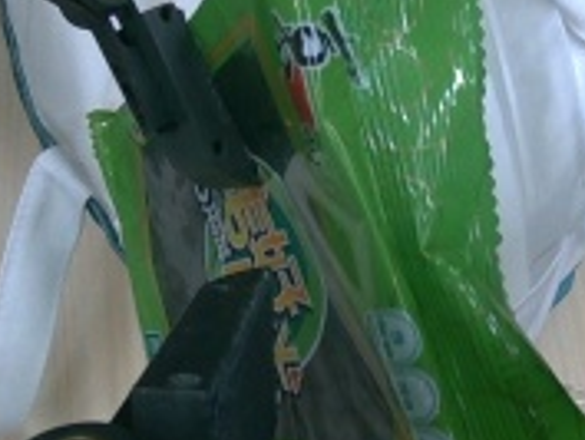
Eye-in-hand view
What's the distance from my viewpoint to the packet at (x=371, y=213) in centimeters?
It's about 11.3cm away.
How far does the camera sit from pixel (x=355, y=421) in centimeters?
It's 13.8cm away.
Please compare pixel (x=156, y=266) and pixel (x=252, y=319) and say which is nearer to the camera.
Pixel (x=252, y=319) is closer to the camera.
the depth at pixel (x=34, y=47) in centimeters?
Depth: 31.3cm.
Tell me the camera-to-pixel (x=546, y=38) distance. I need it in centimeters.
I'd say 30.6cm.
